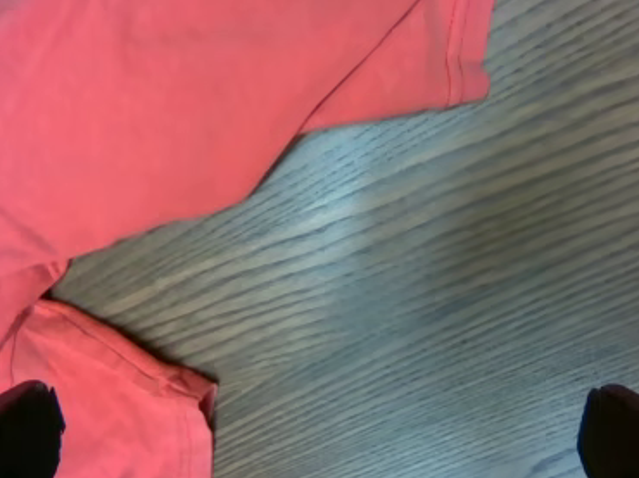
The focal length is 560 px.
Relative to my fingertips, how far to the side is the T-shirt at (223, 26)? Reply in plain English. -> The lateral offset of the T-shirt from the gripper fingertips is 49 mm left.
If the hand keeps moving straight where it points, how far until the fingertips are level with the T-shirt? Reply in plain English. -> To be level with the T-shirt, the gripper must still advance 219 mm.
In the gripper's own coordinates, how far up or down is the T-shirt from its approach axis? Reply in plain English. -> In the tool frame, the up-or-down offset from the tool line to the T-shirt is 38 mm up.
